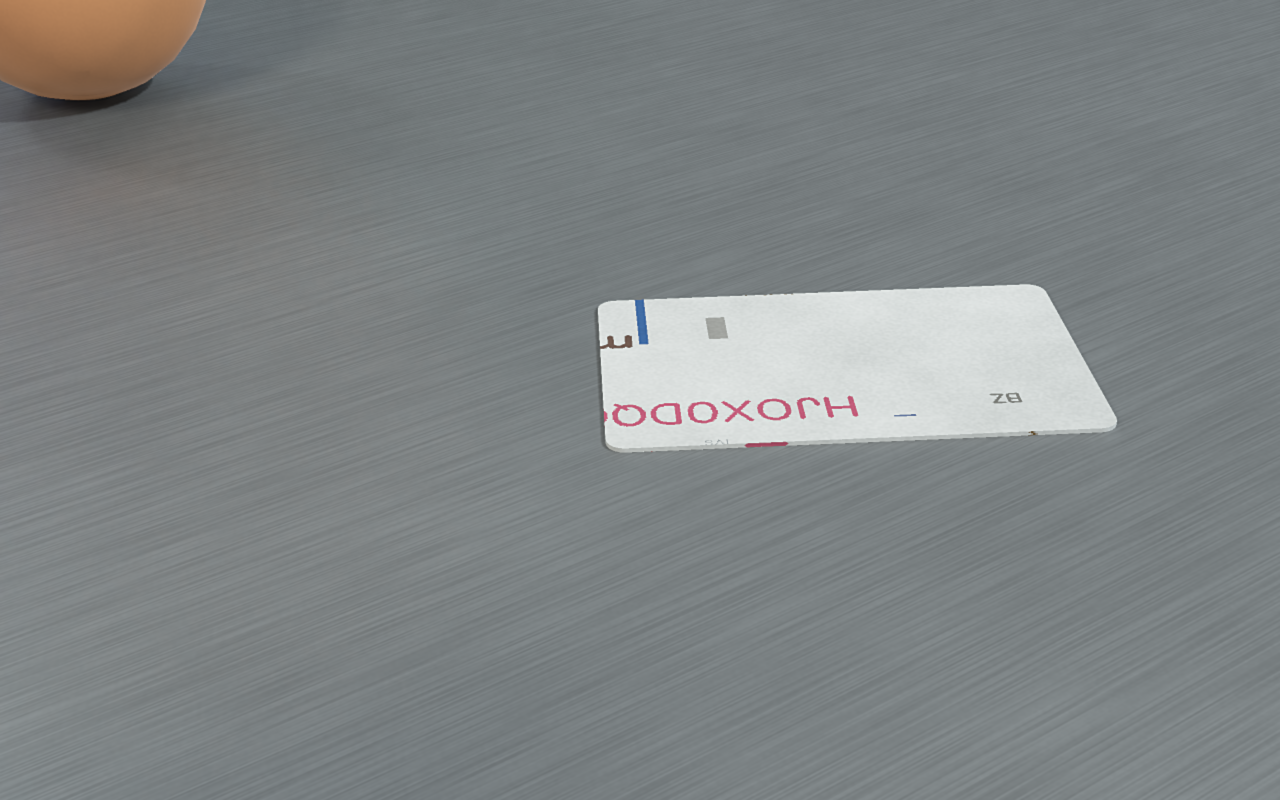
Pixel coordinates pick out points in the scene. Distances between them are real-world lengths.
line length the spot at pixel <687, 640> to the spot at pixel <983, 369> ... 92 millimeters
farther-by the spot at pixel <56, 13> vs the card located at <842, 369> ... 91 millimeters
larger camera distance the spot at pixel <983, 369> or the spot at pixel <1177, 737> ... The spot at pixel <983, 369>
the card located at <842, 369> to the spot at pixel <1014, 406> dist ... 31 millimeters
